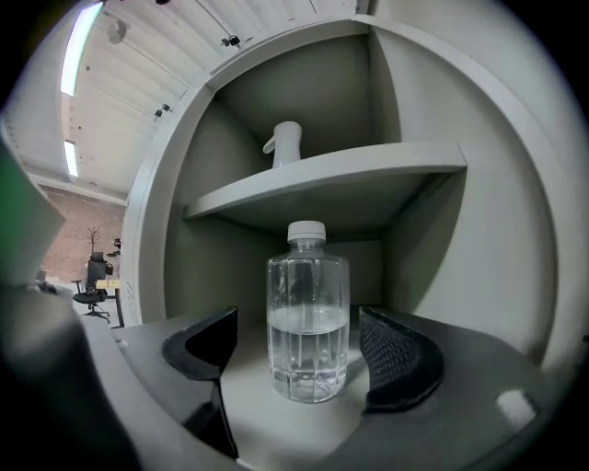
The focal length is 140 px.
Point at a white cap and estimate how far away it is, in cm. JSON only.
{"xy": [301, 229], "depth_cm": 12.8}
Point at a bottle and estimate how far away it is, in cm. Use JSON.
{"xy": [307, 280], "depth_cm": 10.1}
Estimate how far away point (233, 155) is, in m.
0.24
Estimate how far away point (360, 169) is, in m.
0.08
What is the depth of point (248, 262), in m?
0.27
